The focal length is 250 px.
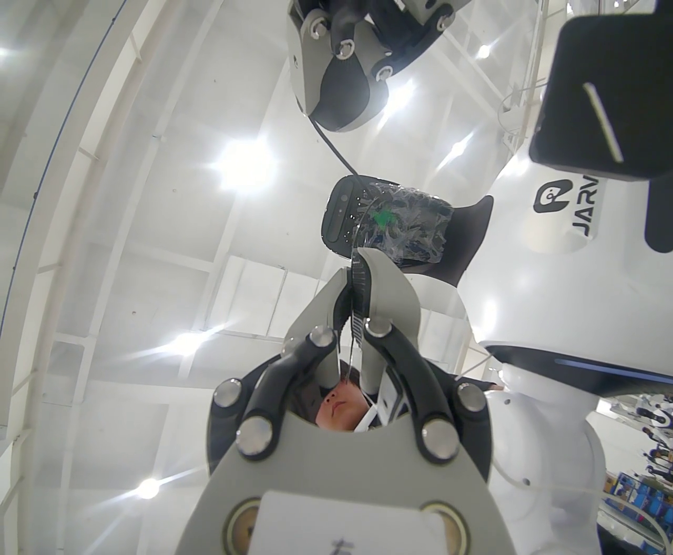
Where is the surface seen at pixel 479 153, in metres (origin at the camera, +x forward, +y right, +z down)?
(5.113, 2.618, -2.309)

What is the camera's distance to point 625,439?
316.5 centimetres

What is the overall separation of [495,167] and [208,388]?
273.96 inches

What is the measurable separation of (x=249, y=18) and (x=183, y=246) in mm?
3465

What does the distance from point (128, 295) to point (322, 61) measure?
480.2 cm

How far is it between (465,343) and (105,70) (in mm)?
7337

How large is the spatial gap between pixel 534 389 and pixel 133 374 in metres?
5.280

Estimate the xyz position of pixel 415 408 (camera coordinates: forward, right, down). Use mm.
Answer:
(68, 18, 39)

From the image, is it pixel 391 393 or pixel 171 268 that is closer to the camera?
pixel 391 393

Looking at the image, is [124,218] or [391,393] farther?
[124,218]

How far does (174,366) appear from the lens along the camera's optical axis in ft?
12.772

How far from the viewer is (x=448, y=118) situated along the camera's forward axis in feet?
15.599

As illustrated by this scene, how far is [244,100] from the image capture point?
3581mm

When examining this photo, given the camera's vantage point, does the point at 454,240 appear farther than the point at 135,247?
No

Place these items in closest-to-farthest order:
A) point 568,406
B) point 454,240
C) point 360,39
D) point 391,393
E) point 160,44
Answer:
point 391,393, point 360,39, point 568,406, point 454,240, point 160,44

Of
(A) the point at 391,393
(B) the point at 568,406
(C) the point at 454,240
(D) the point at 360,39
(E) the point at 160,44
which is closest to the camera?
(A) the point at 391,393

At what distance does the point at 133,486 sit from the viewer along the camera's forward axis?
3.790 m

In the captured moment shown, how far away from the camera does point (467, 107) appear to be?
4817mm

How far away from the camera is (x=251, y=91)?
3.583 m

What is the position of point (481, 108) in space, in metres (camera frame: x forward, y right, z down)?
(4.886, 2.562, -3.122)

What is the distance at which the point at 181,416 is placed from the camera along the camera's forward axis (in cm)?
393.9

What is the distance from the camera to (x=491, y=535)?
47 mm

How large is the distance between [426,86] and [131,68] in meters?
4.745
